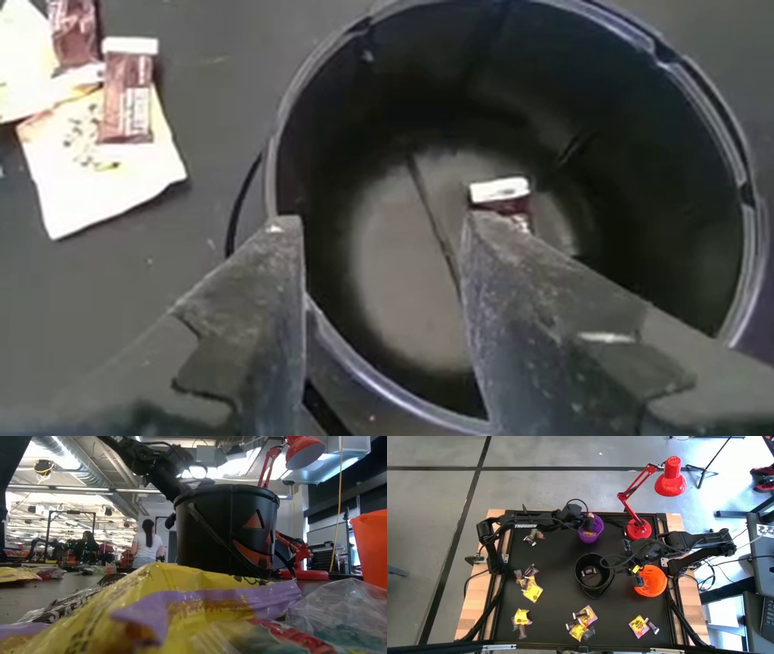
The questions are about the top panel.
### How far must you still advance to be level with the black bowl located at (657, 147)? Report lengths in centimetres. Round it. Digits only.
21

### Relative to the TCP, is the black bowl located at (657, 147) off to the right?
yes

